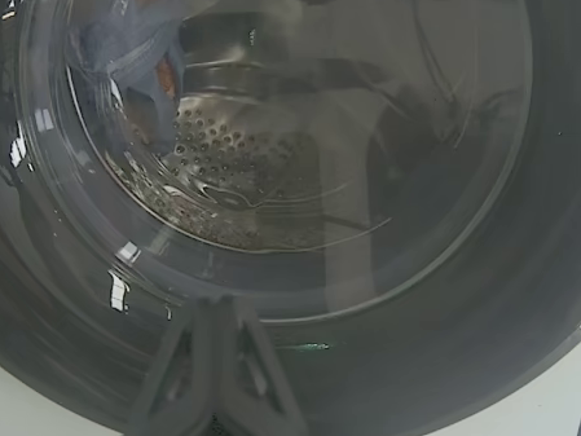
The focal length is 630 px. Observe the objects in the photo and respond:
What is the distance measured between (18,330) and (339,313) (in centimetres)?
21.4

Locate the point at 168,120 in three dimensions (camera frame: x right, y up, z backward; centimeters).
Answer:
(-7.6, 6.1, -39.9)

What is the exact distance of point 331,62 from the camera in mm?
386

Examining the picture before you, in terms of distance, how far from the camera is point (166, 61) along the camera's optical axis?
383 mm

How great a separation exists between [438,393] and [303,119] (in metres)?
0.200

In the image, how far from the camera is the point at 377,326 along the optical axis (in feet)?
1.394

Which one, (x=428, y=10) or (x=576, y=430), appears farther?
(x=576, y=430)

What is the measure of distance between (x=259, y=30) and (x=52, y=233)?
0.184 meters

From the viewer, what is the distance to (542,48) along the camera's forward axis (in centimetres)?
35.7

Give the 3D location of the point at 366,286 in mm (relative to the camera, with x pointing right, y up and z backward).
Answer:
(52, -47, -424)

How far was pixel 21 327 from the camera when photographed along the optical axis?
399 millimetres

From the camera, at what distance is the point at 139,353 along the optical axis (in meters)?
0.416

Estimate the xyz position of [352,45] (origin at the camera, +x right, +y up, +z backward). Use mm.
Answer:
(37, 101, -381)

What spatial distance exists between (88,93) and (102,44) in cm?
3.3

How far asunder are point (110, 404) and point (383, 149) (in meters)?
0.249

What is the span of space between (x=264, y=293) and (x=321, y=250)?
1.96 inches

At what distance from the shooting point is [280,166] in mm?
413

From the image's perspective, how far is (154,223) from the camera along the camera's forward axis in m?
0.427

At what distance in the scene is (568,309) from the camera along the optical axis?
15.39 inches
